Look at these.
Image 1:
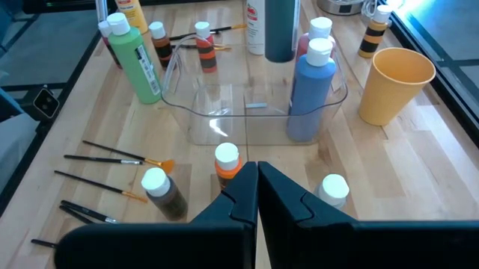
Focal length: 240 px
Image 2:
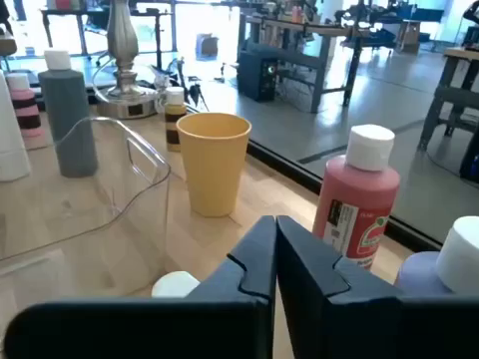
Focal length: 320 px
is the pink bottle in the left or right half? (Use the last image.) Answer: Right
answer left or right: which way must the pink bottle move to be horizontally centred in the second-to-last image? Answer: Left
